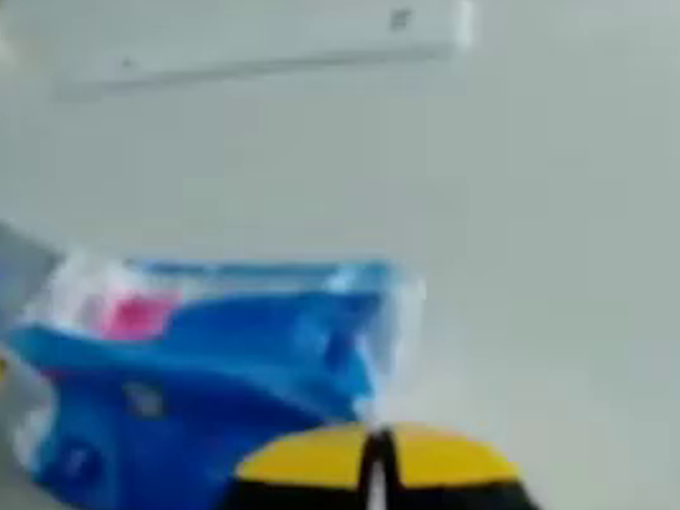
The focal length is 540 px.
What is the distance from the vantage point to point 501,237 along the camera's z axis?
0.620ft

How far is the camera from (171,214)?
244 millimetres

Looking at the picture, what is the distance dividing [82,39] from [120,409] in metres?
0.385

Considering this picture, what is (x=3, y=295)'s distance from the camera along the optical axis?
8.95 inches

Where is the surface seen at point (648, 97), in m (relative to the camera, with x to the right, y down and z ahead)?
(0.138, -0.067, 0.206)

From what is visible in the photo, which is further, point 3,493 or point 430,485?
point 3,493

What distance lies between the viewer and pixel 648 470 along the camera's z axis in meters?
0.129

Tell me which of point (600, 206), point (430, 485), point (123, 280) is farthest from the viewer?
point (123, 280)

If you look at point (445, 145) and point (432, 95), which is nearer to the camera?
point (445, 145)

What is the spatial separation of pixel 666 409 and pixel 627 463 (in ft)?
0.067

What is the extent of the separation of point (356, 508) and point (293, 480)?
0.041 feet

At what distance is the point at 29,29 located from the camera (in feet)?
1.621

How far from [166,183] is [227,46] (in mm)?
118

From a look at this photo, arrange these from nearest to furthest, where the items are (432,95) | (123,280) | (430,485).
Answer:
(430,485)
(123,280)
(432,95)

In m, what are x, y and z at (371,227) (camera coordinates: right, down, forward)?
(0.012, -0.011, 0.208)

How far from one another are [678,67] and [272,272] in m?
0.210

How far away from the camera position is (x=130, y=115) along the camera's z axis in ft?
1.007

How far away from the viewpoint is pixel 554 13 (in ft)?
0.843

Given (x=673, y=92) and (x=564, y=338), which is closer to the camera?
(x=564, y=338)

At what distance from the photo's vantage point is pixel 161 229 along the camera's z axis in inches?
9.44

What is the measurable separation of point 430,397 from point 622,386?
0.060 metres

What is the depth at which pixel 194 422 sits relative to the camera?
0.469 feet

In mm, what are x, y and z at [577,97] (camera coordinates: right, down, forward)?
(106, -69, 218)
